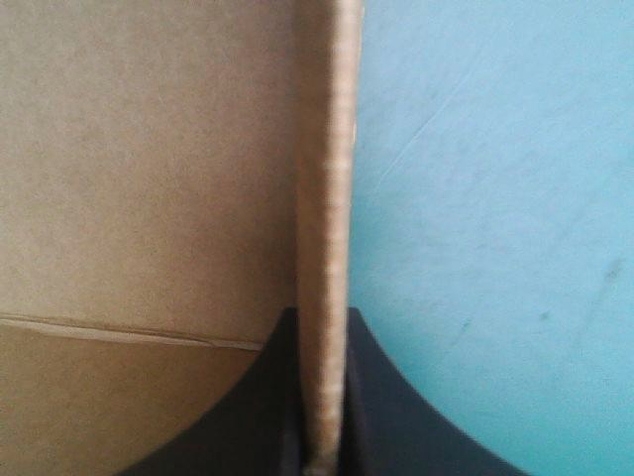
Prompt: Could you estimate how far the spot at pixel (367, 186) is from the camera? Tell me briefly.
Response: Estimated at 0.23 metres.

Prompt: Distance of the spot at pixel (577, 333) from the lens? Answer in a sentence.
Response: The depth is 0.25 metres.

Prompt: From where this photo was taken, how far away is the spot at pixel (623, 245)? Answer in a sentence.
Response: The camera is 0.24 metres from the spot at pixel (623, 245).

